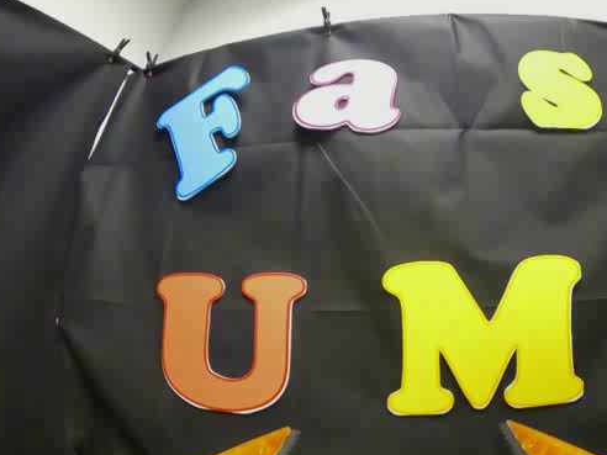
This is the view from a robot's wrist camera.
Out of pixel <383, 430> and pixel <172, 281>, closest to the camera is pixel <383, 430>.
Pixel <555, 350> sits 489 millimetres from the camera.
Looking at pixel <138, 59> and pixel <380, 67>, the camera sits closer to pixel <380, 67>.
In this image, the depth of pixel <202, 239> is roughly 740 millimetres.
